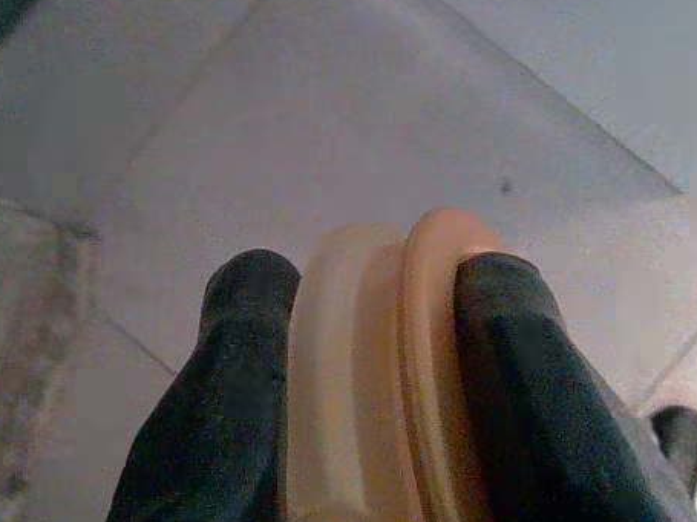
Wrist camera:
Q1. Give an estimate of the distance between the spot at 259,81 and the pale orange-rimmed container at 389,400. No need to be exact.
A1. approx. 24 inches

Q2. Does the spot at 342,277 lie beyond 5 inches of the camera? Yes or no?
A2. no

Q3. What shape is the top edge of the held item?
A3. Curved and rounded

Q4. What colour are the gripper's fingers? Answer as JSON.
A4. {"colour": "black"}

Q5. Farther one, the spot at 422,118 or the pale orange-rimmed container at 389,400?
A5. the spot at 422,118

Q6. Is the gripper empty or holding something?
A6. The gripper is holding something between its fingers.

